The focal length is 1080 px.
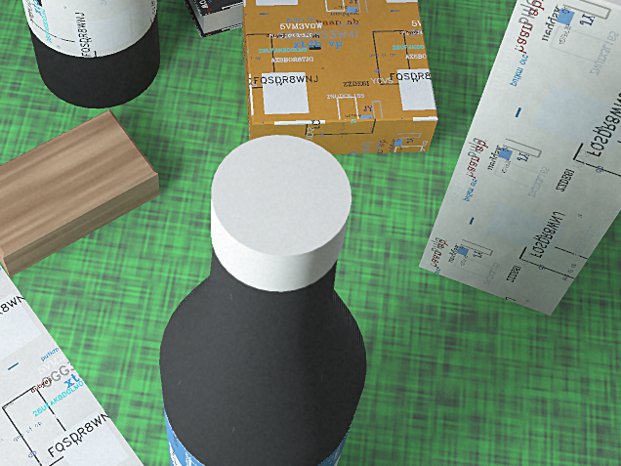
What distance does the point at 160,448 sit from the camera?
43.7cm

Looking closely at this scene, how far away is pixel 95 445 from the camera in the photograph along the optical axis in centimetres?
43.5

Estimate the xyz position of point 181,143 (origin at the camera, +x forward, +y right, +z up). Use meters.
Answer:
(0.508, -0.061, 0.042)

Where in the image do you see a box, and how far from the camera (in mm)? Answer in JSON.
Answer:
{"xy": [339, 71], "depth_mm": 500}

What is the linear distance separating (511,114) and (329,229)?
16.7 cm

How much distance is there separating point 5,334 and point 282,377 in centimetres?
21.7

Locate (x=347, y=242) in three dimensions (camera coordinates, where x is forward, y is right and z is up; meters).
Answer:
(0.490, 0.017, -0.004)

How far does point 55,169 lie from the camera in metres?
0.47

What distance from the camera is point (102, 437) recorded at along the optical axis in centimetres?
43.7

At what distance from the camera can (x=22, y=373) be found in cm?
44.7

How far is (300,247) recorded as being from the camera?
0.22 meters

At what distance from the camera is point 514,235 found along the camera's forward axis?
437 millimetres

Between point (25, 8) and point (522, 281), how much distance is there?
248 millimetres

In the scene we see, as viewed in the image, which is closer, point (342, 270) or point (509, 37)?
point (509, 37)

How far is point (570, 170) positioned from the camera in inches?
15.31

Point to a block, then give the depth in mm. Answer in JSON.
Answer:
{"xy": [60, 191], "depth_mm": 466}

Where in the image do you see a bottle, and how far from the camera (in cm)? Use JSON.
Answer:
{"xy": [267, 322], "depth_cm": 25.3}

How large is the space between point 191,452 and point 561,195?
173mm
